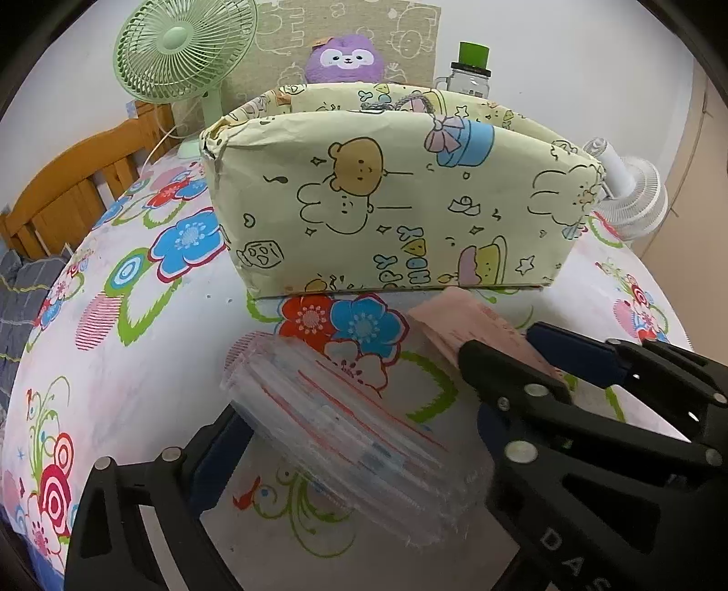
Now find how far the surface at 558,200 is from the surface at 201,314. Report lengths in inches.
8.1
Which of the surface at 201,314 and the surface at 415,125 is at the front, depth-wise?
surface at 415,125
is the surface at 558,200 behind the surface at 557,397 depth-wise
yes
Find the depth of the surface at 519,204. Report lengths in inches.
4.3
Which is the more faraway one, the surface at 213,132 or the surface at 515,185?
surface at 515,185
